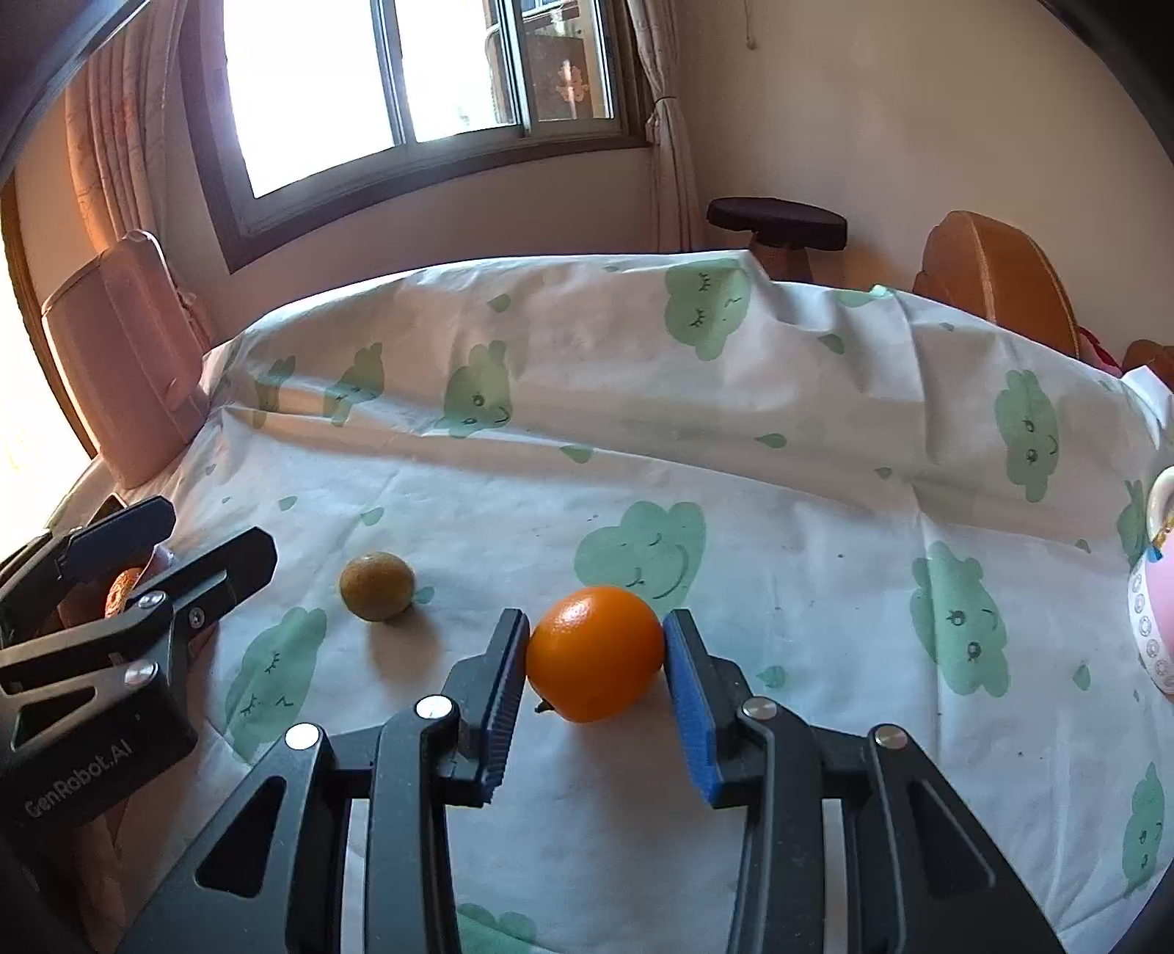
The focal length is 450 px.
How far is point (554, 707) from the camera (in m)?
0.111
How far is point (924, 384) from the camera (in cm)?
15.6
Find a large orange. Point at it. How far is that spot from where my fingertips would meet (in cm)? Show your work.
Where the fingertips would meet: pixel (595, 629), depth: about 12.9 cm
Large orange: pixel (596, 647), depth: about 10.5 cm
Ahead = object depth - fingertip depth = 10.5 - 12.9 = -2.4 cm
Right of the fingertips: about 0.0 cm
Down from the fingertips: about -0.2 cm
Distance = sqrt(ahead^2 + right^2 + down^2) = sqrt((-2.4)^2 + 0.0^2 + (-0.2)^2) = 2.4 cm
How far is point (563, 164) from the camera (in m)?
1.326
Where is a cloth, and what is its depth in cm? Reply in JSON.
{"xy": [890, 498], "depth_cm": 16.3}
